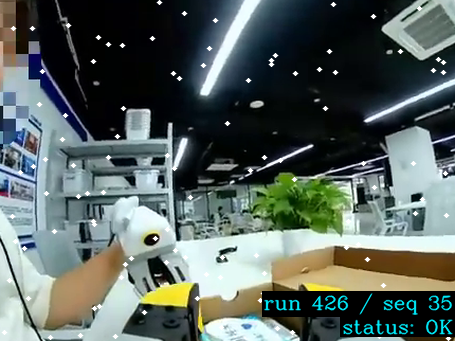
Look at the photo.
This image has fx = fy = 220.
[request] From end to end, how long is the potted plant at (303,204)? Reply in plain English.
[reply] Measured along its longest side, the potted plant at (303,204) is about 0.348 meters.
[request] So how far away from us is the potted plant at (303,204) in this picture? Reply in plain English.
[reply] The potted plant at (303,204) appears at a camera distance of 0.735 meters.
